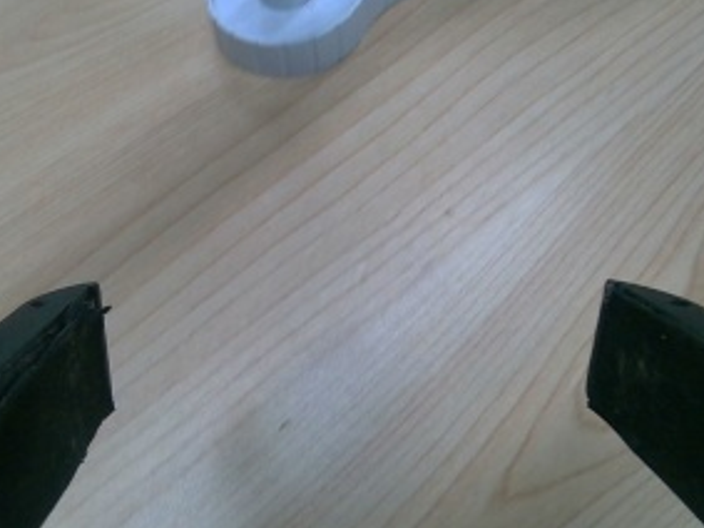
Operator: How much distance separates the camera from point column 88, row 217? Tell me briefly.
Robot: Roughly 16.9 centimeters.
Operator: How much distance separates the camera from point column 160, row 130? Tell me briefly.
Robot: Roughly 18.3 centimeters.
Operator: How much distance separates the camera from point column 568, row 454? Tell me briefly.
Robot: Roughly 14.1 centimeters.
